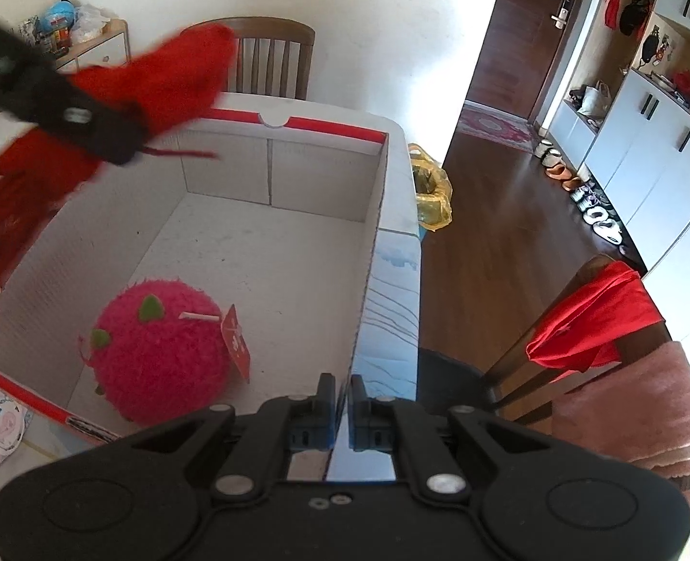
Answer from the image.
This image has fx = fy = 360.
When you look at this picture and think about how far things are from the camera, which would you say is nearer, the point at (523, 27) or the point at (519, 438)?
the point at (519, 438)

camera to the point at (235, 436) distance pls
I need it in cm. Don't use digits.
eight centimetres

the depth at the point at (337, 239) in cm? Don't use digits.
thirty-four centimetres

Give me the range from the camera to the point at (180, 12). I need it in cm. Don't use digits.
ninety-one centimetres

